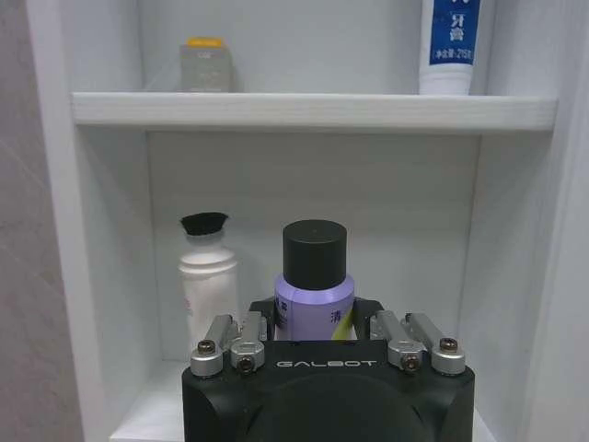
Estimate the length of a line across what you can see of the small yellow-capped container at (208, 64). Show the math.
Real size ≈ 3.6 cm
Edge pixels: (180, 64), (233, 64)
Size in the image = 233 − 180 = 53 px
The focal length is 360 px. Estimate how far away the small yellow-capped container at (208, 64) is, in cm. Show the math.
Depth = focal length × real size ÷ size in the image = 360 × 3.6 ÷ 53 = 24.5 cm
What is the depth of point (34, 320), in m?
0.335
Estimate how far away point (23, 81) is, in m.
0.290
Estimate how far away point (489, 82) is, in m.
0.264
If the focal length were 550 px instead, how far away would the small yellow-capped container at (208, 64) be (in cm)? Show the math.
Depth = focal length × real size ÷ size in the image = 550 × 3.6 ÷ 53 = 37.4 cm
